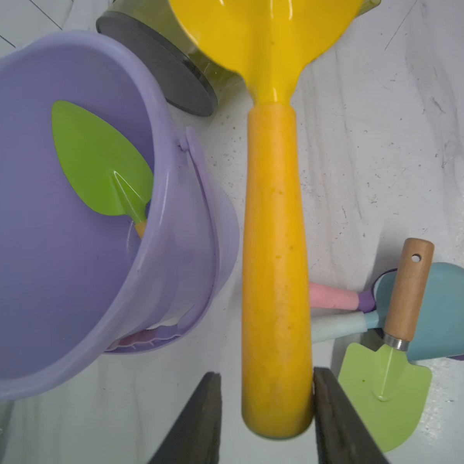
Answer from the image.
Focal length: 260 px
What's the distance from my viewpoint to the yellow shovel near (261, 37)? (Unit: millimeters) -> 103
What's the distance from my viewpoint to the wood handle near (416, 260)? (Unit: millimeters) -> 218
which way to nudge the arm for the wood handle near (416, 260), left or right -> right
how far should the hand go to the side and up or down to be in front of the yellow shovel near (261, 37)
(Unit: millimeters) Positive means right and up. -> (+1, +106)
